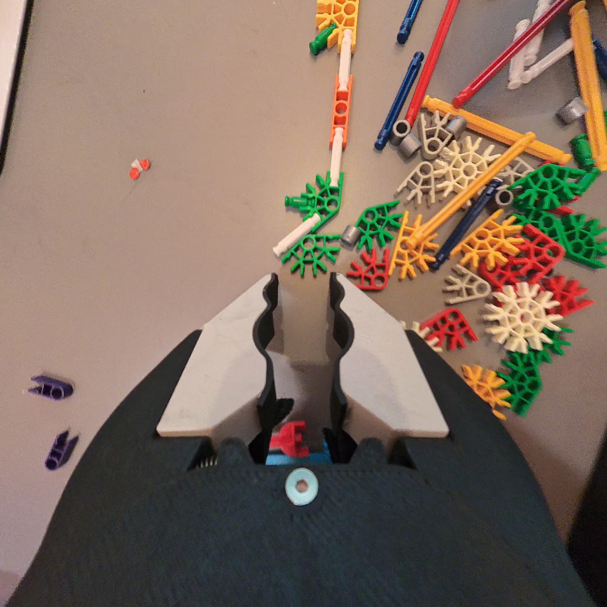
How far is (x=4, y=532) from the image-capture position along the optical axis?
175 mm

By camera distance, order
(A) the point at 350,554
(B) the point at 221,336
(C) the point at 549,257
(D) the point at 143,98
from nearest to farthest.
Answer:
1. (A) the point at 350,554
2. (B) the point at 221,336
3. (C) the point at 549,257
4. (D) the point at 143,98

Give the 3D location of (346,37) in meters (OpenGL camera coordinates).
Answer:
(0.024, 0.150, -0.149)

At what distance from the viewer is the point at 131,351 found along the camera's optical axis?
0.167 metres

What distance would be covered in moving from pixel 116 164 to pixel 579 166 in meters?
0.274

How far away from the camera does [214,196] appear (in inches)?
6.37

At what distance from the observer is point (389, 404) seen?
6.8 centimetres

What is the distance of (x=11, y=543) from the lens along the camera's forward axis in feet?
0.574

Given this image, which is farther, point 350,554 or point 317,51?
point 317,51

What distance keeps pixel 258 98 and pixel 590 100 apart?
0.183m

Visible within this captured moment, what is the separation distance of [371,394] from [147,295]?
0.502 feet

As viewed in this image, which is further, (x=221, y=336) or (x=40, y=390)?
(x=40, y=390)

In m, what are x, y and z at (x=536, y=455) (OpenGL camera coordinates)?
(0.139, -0.091, -0.156)

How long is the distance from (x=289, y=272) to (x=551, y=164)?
0.152 metres

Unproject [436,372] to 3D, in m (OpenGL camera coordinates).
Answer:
(0.039, -0.020, -0.077)

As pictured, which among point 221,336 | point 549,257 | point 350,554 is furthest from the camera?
point 549,257

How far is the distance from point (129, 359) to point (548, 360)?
0.250 m

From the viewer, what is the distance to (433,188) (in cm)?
14.9

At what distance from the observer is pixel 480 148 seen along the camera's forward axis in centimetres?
15.3

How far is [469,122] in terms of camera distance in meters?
0.149

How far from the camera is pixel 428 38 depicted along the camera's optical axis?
15.2cm

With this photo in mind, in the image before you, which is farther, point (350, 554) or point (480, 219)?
point (480, 219)

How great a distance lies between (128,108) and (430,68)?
17.9cm
